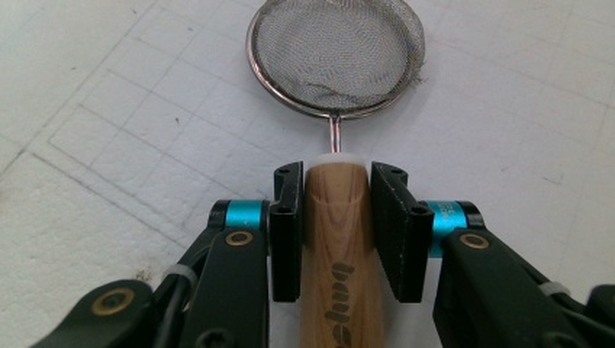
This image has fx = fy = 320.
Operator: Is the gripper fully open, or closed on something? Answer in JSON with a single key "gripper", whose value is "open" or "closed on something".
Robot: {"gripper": "closed on something"}
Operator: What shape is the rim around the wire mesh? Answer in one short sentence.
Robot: The rim is round.
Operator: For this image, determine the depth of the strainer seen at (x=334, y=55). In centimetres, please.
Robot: Approximately 11.8 centimeters.
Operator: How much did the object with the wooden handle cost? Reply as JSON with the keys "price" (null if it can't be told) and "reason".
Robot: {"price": null, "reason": "The photo doesn't show what it cost."}
